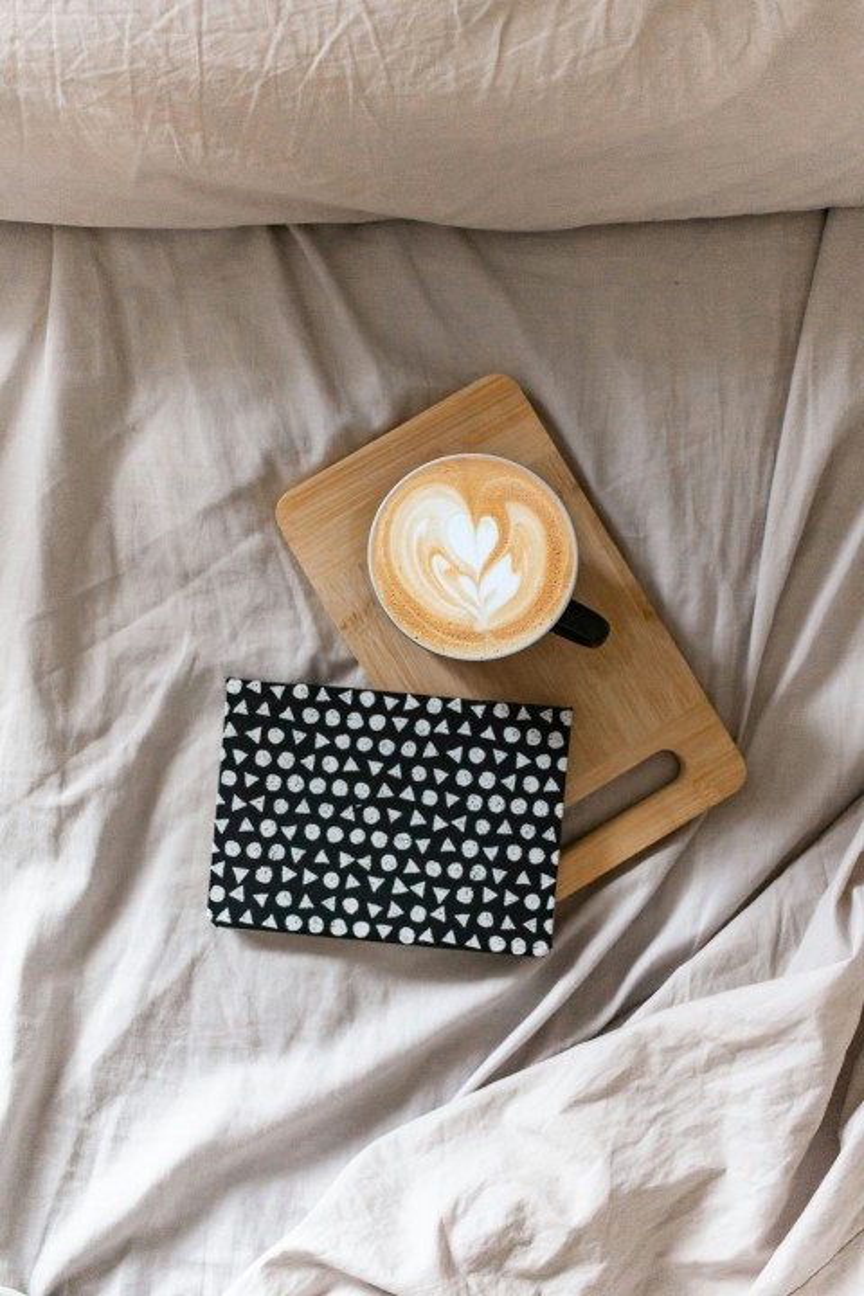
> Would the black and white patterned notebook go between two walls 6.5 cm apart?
No.
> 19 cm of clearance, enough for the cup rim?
Yes.
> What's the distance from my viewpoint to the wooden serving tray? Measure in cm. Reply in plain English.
From the viewpoint of this photo, the wooden serving tray is 107.2 cm away.
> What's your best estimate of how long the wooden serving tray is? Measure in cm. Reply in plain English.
The longest side of the wooden serving tray is approximately 27.7 cm.
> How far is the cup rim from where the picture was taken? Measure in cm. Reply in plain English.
The depth of the cup rim is 104.7 cm.
